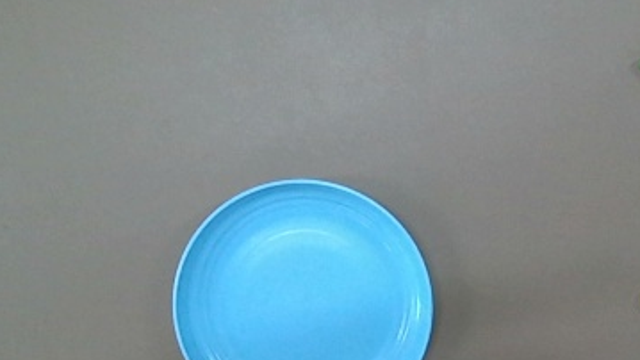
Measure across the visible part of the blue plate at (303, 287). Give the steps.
Actual span ≈ 19.6 cm
Edges: (175, 306), (432, 306)
Span in the image = 432 - 175 = 257 px
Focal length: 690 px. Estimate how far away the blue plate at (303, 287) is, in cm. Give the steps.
Distance = focal length * actual span / span in the image = 690 * 19.6 / 257 = 52.6 cm
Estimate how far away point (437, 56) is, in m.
0.524
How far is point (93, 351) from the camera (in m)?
0.553
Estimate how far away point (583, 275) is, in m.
0.551
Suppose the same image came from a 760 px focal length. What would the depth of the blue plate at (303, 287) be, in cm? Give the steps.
Distance = focal length * actual span / span in the image = 760 * 19.6 / 257 = 58.0 cm
